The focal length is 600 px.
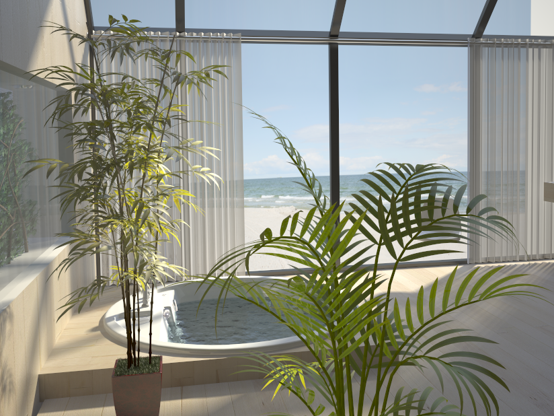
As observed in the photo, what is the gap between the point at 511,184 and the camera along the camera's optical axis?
5488 millimetres

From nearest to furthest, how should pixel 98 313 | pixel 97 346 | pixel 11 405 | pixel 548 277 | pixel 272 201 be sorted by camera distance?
pixel 11 405 → pixel 97 346 → pixel 98 313 → pixel 548 277 → pixel 272 201

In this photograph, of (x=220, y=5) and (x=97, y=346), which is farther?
(x=220, y=5)

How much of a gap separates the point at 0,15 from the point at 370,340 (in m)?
2.38

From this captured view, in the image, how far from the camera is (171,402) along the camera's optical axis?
289cm

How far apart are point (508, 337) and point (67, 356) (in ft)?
8.31

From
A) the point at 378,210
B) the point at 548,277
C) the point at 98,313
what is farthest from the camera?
the point at 548,277

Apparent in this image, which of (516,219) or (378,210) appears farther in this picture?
(516,219)

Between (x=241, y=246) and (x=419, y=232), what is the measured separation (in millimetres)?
3643

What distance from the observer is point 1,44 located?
2353 mm

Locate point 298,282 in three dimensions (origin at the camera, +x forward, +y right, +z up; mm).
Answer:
(1263, 46, -155)

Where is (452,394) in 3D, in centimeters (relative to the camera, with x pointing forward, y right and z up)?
(290, 84, -89)

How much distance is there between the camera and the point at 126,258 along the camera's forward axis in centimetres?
257

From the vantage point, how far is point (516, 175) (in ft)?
18.1

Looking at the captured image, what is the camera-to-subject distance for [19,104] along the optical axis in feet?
9.25

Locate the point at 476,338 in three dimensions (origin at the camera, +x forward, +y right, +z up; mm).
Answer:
(1450, 482, -314)

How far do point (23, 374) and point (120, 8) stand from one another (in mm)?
12974

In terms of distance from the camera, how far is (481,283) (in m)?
1.48

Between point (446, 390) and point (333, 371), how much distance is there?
1.92 ft

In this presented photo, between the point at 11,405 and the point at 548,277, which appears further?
the point at 548,277

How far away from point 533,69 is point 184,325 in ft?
12.8

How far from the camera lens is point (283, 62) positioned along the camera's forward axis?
15306 mm

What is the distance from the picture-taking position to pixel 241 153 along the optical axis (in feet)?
16.5
